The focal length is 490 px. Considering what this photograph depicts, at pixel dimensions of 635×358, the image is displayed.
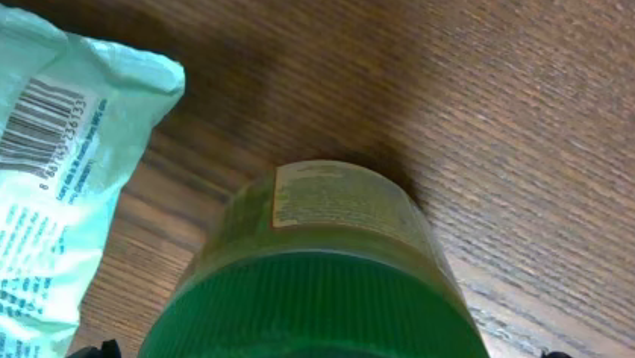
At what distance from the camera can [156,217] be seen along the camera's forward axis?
148mm

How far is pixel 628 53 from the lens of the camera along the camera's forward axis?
0.13m

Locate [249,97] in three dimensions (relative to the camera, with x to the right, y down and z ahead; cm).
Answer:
(-1.9, -2.2, 13.7)

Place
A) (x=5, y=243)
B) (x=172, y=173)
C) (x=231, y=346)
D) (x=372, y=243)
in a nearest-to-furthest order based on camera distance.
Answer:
1. (x=231, y=346)
2. (x=372, y=243)
3. (x=5, y=243)
4. (x=172, y=173)

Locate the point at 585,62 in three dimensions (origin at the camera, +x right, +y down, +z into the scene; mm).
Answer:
(72, -31, 133)

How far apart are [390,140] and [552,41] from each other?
0.05 metres

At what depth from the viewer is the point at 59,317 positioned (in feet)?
0.45

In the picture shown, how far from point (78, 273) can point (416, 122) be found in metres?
0.10

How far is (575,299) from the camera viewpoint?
153 millimetres

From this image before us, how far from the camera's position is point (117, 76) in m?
0.12

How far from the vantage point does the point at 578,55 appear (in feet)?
0.43

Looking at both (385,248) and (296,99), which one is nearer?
(385,248)

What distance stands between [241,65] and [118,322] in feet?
0.30

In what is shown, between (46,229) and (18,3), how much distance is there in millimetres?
61

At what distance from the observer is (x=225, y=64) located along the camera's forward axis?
0.13 m

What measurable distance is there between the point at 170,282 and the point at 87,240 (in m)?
0.03

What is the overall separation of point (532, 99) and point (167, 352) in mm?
114

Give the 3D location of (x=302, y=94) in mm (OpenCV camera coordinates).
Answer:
(-4, -23, 136)

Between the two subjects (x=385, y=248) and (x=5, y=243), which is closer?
(x=385, y=248)

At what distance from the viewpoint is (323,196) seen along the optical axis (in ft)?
0.36

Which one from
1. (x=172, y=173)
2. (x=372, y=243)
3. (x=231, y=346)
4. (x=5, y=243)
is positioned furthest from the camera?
(x=172, y=173)

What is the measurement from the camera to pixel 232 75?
0.14 meters
